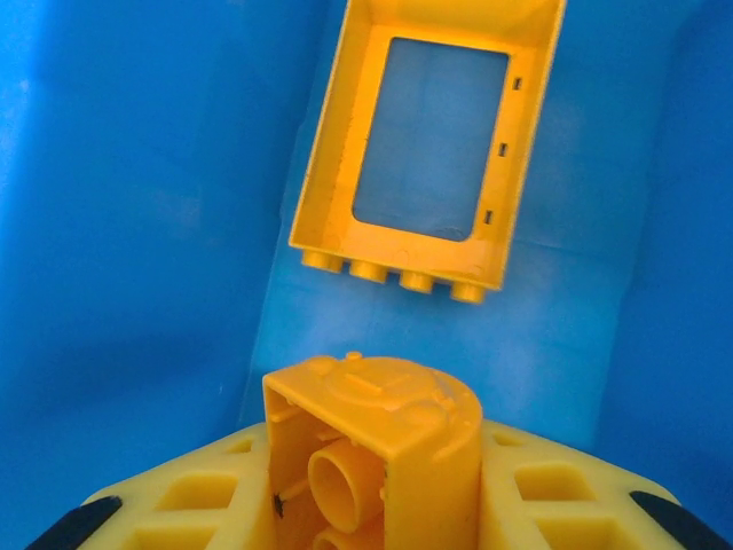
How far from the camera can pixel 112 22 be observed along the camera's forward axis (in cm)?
7.3

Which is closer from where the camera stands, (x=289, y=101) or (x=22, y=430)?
(x=22, y=430)

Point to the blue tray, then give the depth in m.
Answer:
[138,172], 0.087 m

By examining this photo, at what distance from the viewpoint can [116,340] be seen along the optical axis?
0.091m

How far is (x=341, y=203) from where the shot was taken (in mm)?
161

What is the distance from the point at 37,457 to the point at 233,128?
0.085m

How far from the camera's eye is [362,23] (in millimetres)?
153

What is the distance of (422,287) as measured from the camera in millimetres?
133

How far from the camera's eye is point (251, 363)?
0.165 meters

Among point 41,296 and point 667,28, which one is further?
point 667,28

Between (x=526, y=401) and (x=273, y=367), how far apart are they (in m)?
0.092

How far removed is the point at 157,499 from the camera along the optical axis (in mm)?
62

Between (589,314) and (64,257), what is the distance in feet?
0.498

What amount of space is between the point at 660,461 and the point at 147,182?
0.472 feet

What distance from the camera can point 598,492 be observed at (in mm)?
62

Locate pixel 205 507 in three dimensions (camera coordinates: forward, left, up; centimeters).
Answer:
(6.8, 2.5, -3.5)

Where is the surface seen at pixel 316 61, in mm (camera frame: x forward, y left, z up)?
(164, 19, 79)

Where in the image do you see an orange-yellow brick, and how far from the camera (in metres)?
(367, 431), 0.060 metres

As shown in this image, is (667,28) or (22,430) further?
(667,28)
